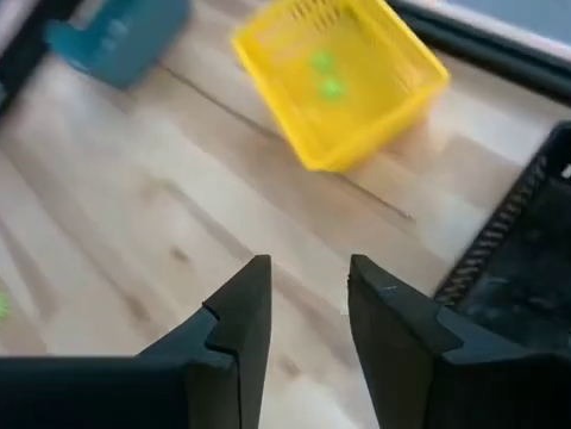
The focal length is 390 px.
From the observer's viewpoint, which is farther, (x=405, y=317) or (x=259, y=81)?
(x=259, y=81)

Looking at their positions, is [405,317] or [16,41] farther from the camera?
[16,41]

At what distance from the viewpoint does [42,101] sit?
1.684 ft

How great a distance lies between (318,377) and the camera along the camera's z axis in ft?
0.973

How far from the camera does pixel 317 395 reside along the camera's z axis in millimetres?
293

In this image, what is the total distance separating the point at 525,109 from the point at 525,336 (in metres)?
0.163

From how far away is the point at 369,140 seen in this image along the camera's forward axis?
0.279 metres

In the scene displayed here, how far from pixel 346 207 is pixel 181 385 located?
293mm

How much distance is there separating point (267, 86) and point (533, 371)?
0.988 ft

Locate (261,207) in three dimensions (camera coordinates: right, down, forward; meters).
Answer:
(-0.022, -0.006, 0.350)

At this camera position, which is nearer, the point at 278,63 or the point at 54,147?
the point at 278,63

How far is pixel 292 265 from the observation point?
0.326 metres

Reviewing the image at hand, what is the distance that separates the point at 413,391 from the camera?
0.069 m

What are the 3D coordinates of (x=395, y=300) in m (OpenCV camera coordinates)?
(0.022, 0.018, 0.079)

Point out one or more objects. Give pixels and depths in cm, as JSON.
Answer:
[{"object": "black bin", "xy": [569, 240], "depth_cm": 25.5}, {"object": "yellow bin", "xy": [337, 76], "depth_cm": 34.9}]

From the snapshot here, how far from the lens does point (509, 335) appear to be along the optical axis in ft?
0.838

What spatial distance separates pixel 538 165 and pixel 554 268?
7.3 centimetres

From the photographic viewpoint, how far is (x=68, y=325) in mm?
399
